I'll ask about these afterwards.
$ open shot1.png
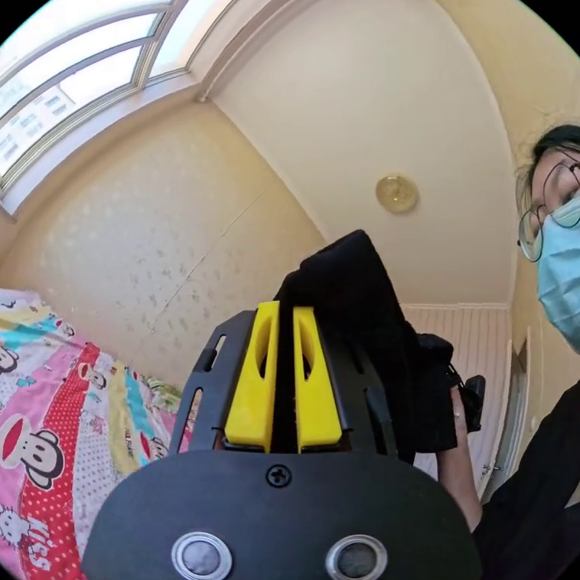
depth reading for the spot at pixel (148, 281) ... 1.52 m
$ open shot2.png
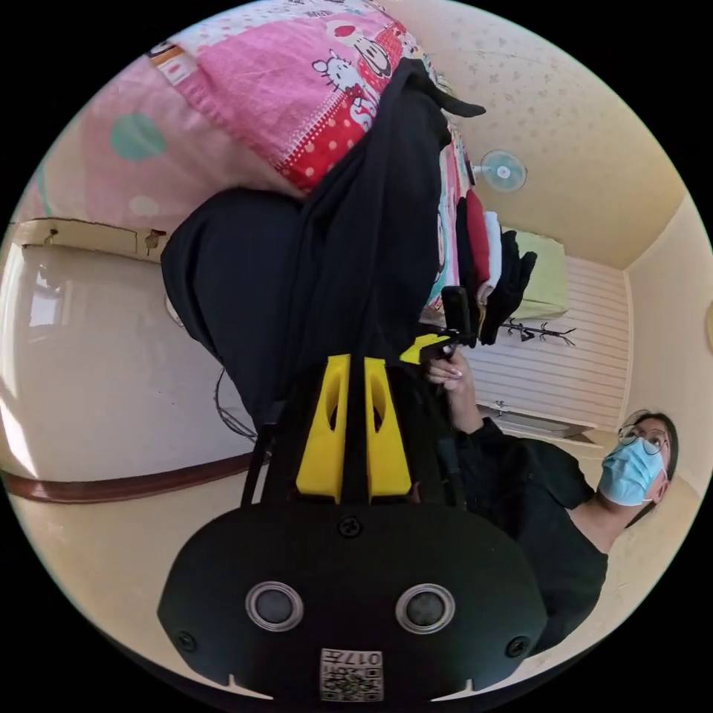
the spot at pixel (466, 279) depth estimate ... 0.73 m
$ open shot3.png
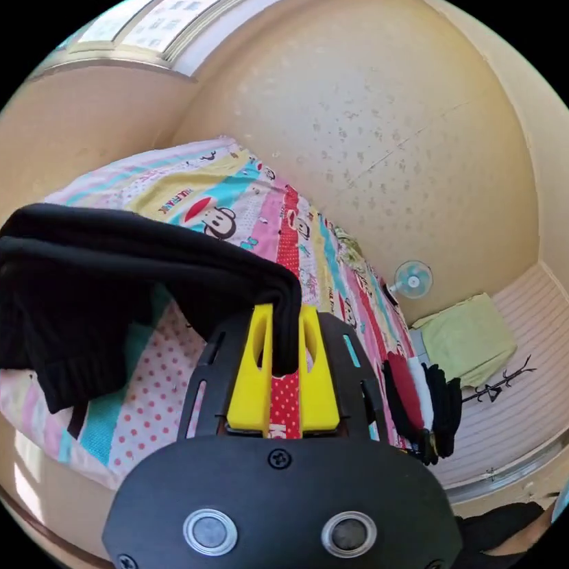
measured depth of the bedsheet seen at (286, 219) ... 1.01 m
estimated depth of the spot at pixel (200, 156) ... 0.78 m
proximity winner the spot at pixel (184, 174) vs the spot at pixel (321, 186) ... the spot at pixel (184, 174)
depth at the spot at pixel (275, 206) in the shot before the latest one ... 0.17 m
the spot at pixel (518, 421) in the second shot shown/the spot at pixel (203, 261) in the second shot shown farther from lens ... the spot at pixel (518, 421) in the second shot shown
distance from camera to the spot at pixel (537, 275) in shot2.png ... 1.88 m
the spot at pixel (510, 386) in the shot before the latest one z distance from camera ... 2.35 m
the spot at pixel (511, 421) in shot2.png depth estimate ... 2.03 m
